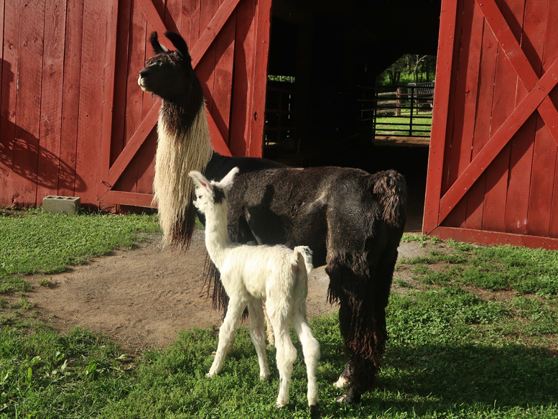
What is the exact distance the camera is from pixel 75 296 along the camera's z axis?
4792 mm

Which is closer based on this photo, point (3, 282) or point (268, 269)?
point (268, 269)

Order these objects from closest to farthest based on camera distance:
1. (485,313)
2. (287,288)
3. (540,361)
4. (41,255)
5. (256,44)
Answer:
1. (287,288)
2. (540,361)
3. (485,313)
4. (41,255)
5. (256,44)

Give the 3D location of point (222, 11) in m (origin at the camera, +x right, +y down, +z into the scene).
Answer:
(-0.80, -2.79, 7.19)

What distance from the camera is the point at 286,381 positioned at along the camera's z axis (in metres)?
2.98

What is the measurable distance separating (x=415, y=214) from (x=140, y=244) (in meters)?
4.62

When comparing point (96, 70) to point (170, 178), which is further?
point (96, 70)

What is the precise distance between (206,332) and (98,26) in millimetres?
5714

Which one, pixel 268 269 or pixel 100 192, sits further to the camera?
pixel 100 192

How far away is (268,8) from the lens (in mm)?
7067

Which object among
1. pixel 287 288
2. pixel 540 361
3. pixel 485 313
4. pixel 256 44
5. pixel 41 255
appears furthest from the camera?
pixel 256 44

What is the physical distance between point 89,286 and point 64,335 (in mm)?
1216

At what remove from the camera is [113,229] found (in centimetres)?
699

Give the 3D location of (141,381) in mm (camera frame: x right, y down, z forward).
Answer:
(-891, 1115, 3304)

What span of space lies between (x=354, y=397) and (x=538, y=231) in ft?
14.9

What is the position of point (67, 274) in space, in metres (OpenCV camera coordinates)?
(-2.22, 0.69, 5.34)

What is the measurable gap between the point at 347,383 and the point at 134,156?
5.51 metres

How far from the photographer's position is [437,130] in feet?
22.2

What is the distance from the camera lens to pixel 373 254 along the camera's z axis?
3117mm

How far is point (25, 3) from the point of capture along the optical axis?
7.97 meters

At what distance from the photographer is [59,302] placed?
462 centimetres

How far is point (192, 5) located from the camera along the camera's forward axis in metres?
7.38

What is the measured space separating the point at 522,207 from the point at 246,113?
155 inches
